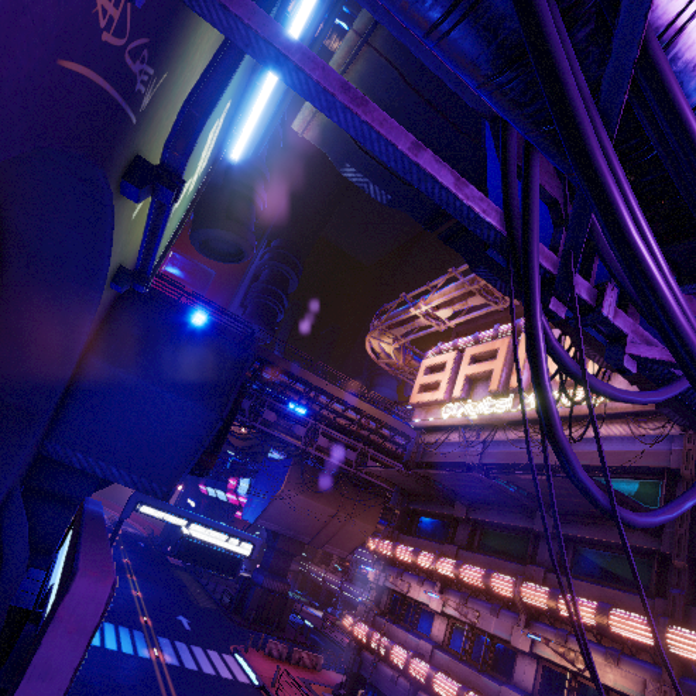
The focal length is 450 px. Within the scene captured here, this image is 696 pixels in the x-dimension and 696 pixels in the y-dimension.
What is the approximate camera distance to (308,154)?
8236 centimetres

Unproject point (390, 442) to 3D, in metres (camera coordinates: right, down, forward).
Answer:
(3.52, 8.23, 38.46)

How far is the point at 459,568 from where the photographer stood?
20.8m

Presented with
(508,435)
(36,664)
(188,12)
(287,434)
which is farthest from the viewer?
(287,434)

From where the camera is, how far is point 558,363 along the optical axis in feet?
12.8

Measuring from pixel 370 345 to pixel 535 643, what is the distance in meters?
24.9

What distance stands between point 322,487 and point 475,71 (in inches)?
1507

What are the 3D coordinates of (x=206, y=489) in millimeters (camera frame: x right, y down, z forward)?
(-19246, 19289, 58816)

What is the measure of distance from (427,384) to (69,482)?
2076 centimetres

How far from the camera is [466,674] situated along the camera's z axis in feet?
61.6

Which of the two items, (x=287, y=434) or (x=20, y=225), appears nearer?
(x=20, y=225)

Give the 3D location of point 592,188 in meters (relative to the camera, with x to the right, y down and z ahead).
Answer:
(1.16, -0.75, 2.32)

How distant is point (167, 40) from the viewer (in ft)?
20.3

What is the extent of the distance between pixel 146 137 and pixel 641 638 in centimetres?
1903

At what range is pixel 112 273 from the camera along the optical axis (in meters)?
11.3

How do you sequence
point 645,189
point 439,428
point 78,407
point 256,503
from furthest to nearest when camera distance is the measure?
1. point 256,503
2. point 439,428
3. point 78,407
4. point 645,189

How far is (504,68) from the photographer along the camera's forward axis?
300 centimetres

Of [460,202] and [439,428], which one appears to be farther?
[439,428]

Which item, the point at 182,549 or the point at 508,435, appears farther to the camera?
the point at 508,435

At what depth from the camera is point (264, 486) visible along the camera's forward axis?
3993 cm

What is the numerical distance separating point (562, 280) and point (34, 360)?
14.4m

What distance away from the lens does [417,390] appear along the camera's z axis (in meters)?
29.9

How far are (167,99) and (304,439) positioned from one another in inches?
1163
